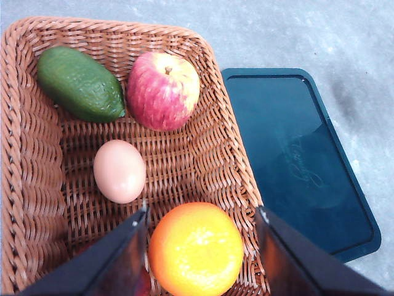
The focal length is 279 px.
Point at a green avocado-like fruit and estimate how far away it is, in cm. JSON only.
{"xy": [80, 82], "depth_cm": 24.6}
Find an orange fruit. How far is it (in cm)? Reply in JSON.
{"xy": [196, 250], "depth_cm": 21.2}
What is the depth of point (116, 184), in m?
0.235
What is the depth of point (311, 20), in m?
0.516
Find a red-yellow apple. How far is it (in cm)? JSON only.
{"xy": [163, 89], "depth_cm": 25.1}
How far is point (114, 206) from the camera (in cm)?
26.4
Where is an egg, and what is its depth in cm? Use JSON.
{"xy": [119, 171], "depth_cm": 23.8}
